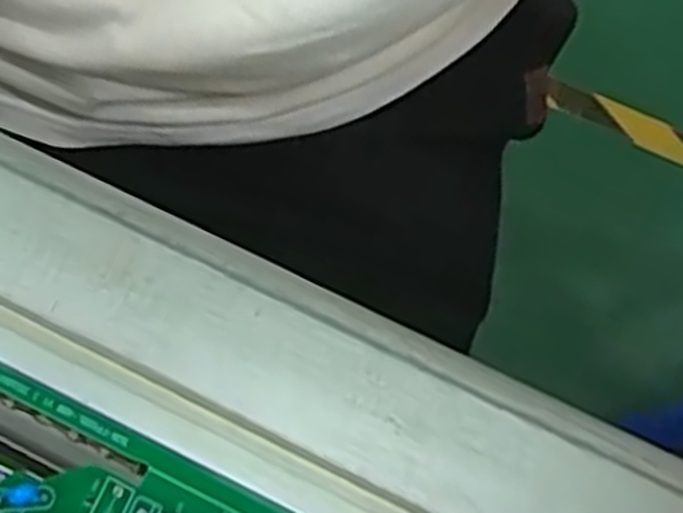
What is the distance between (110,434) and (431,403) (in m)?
0.071

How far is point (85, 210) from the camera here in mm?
205

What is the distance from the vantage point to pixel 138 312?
0.657 ft

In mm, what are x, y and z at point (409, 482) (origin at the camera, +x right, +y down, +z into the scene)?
(13, 47, 202)

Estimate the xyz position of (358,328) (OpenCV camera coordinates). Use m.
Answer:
(0.003, 0.016, 0.213)

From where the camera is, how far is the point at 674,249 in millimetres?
1135

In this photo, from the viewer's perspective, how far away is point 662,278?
1121 millimetres

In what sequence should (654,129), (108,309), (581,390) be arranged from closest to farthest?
(108,309), (581,390), (654,129)

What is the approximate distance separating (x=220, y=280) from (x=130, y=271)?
2.1 centimetres

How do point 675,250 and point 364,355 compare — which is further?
point 675,250

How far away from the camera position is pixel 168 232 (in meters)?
0.210

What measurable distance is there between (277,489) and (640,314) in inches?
37.71

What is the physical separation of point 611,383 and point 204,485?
915 mm

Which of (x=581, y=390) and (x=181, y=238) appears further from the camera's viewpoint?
(x=581, y=390)

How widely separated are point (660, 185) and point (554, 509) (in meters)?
1.008

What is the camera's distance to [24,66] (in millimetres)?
332

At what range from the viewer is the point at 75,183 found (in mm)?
208

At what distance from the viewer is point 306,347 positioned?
20.7 cm

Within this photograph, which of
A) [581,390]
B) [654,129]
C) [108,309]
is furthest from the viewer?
[654,129]

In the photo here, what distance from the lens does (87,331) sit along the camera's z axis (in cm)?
19.6

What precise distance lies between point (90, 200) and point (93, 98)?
0.488 ft

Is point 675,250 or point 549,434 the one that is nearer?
point 549,434

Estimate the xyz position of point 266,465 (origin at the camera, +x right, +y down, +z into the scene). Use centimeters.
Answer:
(-1.7, 4.5, 20.4)
